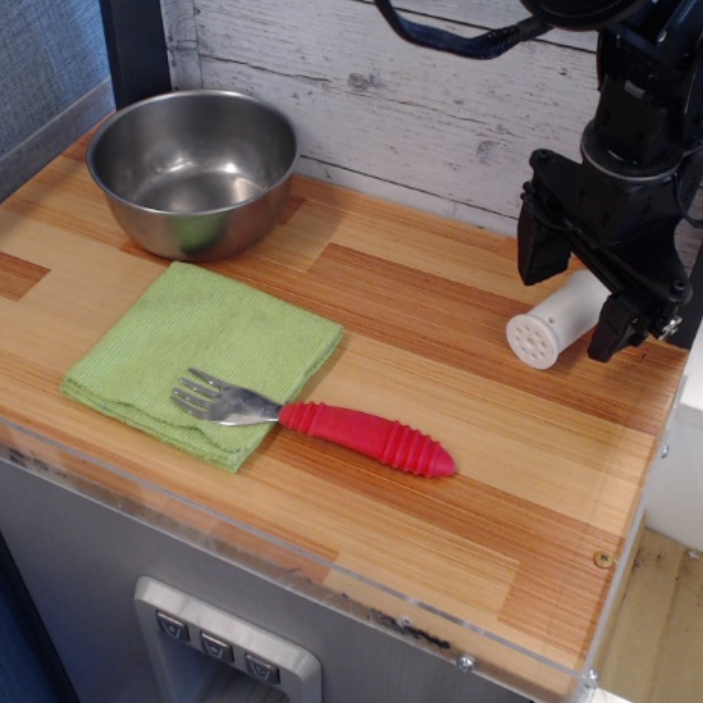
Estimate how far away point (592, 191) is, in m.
0.390
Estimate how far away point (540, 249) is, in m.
0.451
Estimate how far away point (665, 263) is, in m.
0.393
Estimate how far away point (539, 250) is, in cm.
45.1
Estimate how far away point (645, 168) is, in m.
0.361
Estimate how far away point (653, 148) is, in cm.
35.3
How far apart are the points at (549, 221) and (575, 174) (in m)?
0.025
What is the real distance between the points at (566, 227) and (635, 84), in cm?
10.0
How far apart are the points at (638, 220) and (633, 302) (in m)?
0.035
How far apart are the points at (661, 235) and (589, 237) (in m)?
0.031
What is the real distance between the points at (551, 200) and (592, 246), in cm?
2.9
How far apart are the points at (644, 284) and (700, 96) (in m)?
0.095
